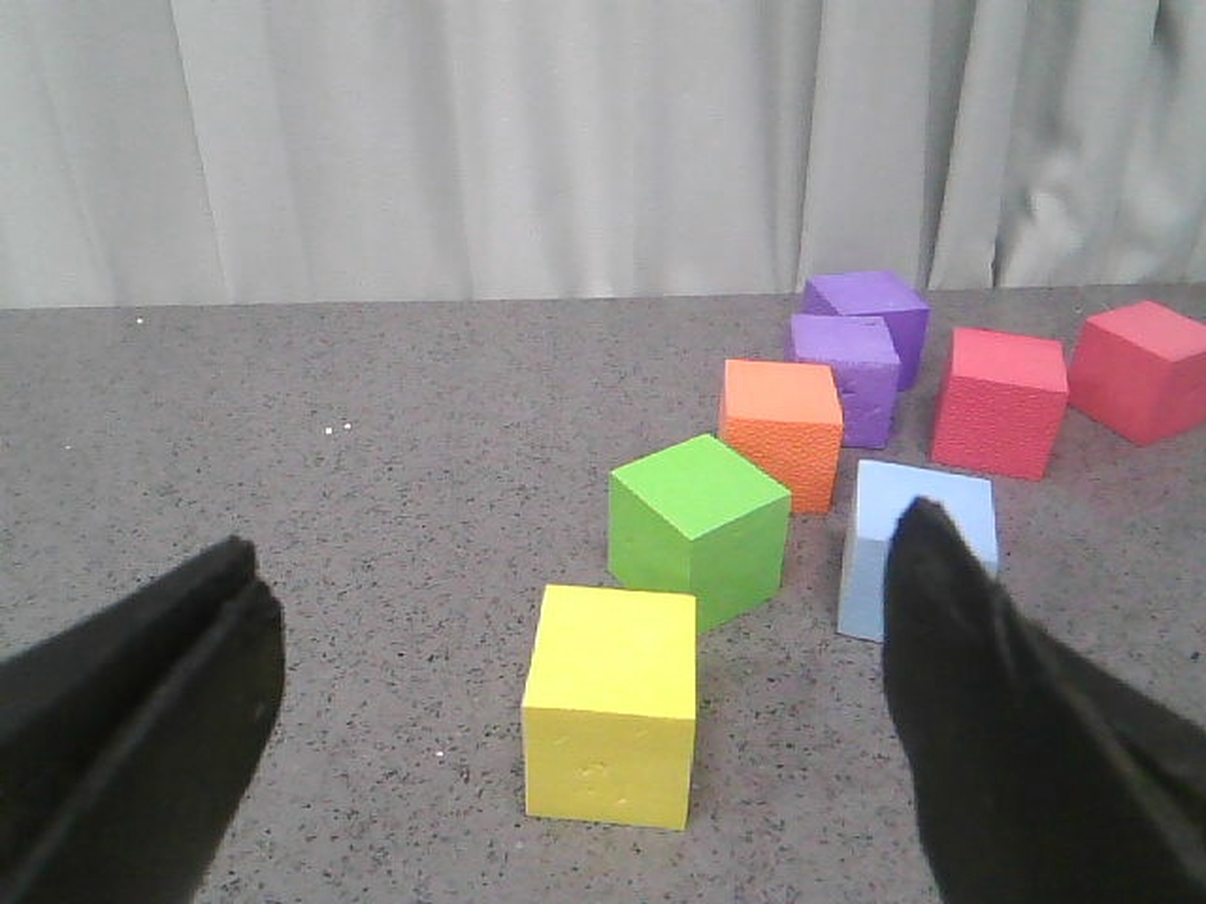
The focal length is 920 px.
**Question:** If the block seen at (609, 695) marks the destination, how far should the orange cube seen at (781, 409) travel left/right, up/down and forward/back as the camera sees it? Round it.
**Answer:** 0.09m left, 0.10m down and 0.16m back

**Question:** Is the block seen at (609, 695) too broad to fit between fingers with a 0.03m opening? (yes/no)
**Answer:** yes

